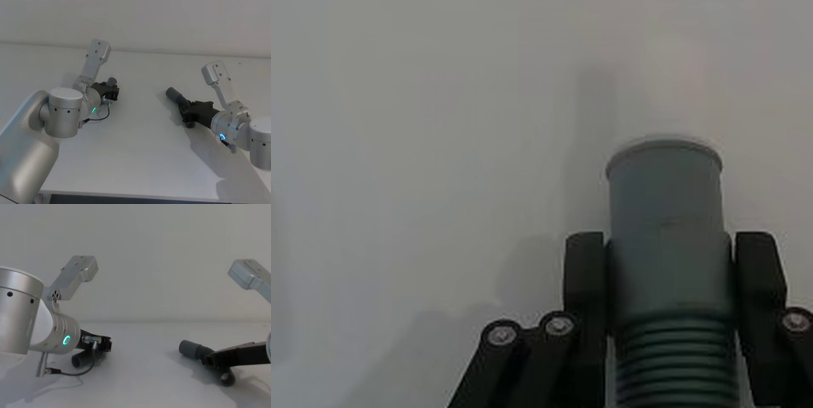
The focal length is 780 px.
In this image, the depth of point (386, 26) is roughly 232 millimeters.
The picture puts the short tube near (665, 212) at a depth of 159 millimeters.
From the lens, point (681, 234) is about 155 millimeters away.
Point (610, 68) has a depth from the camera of 215 millimeters.
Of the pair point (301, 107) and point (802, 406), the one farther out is point (301, 107).
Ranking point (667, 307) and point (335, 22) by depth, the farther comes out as point (335, 22).
